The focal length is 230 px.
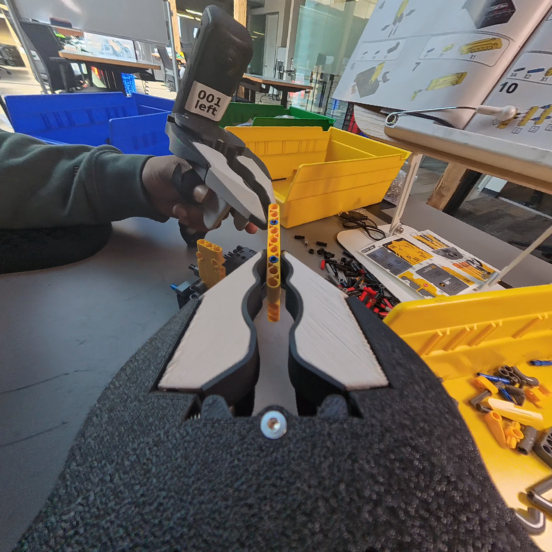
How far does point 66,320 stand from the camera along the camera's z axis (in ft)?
0.68

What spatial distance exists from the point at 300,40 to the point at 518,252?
6.57m

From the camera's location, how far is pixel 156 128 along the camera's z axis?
1.422 ft

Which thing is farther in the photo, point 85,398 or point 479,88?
point 479,88

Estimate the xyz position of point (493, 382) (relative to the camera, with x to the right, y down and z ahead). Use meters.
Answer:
(0.192, 0.094, 0.204)

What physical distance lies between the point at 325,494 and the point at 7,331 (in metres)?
0.28

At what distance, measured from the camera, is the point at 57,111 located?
449 mm

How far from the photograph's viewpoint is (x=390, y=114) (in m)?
0.24

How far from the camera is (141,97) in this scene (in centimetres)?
58.2

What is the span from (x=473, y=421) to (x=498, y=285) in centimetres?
23.1

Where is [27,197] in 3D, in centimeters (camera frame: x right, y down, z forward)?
(-26.2, -8.2, 24.4)

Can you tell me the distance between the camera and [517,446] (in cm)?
16.7

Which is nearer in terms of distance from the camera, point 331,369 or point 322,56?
point 331,369

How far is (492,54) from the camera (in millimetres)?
190

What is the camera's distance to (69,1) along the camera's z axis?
1.48 meters

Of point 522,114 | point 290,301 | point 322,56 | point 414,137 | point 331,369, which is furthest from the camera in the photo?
point 322,56

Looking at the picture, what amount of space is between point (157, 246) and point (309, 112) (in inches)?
26.87

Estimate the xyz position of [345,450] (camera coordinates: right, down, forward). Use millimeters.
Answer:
(14, 36, 48)

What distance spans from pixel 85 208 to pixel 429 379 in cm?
34.3

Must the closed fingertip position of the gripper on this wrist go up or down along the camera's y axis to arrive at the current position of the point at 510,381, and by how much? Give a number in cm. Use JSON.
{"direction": "down", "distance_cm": 10.7}

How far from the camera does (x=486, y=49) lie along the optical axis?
0.19 metres

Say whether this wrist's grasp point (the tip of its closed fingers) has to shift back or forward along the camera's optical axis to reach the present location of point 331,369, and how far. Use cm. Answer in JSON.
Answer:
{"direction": "back", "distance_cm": 8.5}

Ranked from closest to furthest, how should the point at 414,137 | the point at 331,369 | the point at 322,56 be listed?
the point at 331,369 → the point at 414,137 → the point at 322,56

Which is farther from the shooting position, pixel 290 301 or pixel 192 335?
pixel 290 301

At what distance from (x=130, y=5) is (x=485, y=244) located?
2.61 m

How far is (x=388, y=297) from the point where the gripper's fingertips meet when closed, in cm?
18.5

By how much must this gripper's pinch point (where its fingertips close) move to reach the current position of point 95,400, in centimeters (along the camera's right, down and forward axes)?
(-12.8, 10.3, 1.1)
